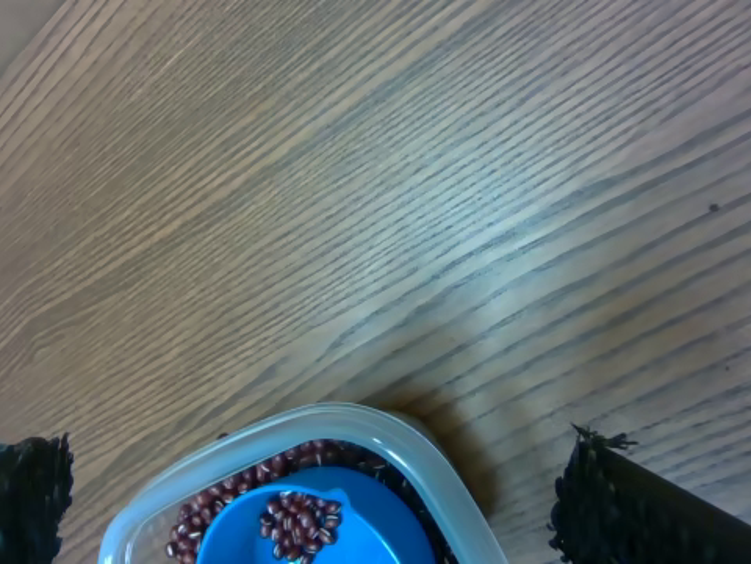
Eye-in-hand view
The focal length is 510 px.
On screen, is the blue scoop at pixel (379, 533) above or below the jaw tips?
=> Below.
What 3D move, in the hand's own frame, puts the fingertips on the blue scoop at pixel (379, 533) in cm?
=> Right: 1.9 cm / down: 7.7 cm / forward: 4.7 cm.
